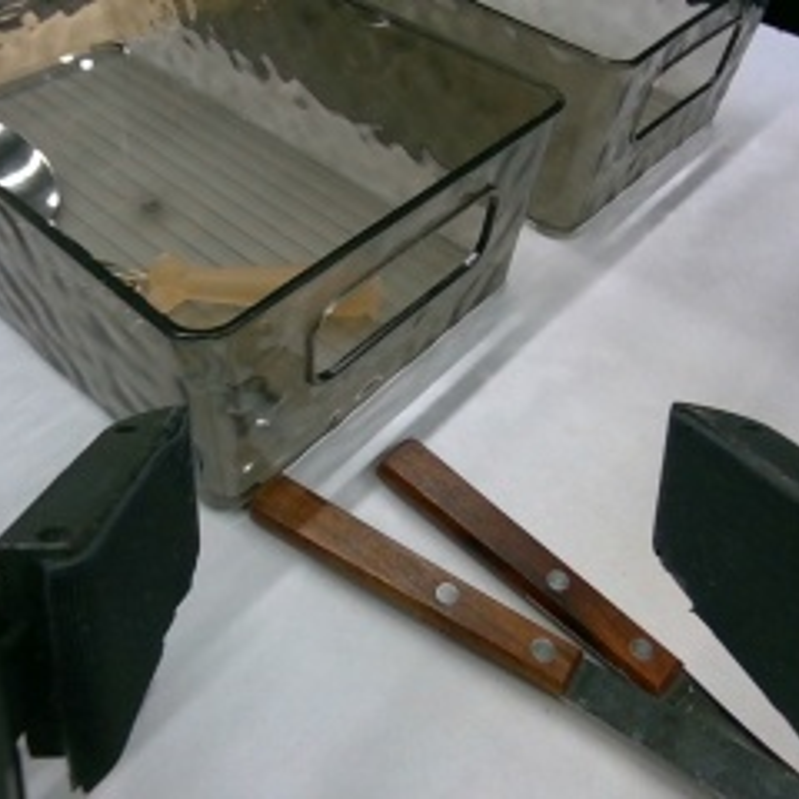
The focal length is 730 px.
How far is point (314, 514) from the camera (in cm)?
20.3
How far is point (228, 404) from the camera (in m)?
0.174
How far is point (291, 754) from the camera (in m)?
0.174
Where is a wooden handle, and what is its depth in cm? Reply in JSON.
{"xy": [414, 471], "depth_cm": 21.5}
